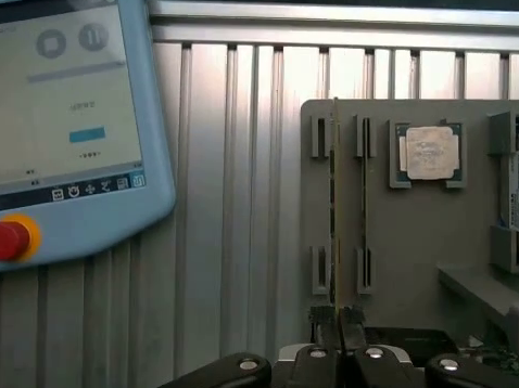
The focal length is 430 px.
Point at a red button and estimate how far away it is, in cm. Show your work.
Position in the image: (3, 240)
Opposite edges: (5, 222), (5, 260)
Size in pixels = 260 - 222 = 38 px
Actual size ≈ 2.8 cm
Distance = focal length × actual size / size in pixels = 430 × 2.8 / 38 = 31.7 cm
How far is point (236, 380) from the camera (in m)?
0.091
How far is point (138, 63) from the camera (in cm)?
33.7
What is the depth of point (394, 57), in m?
0.375
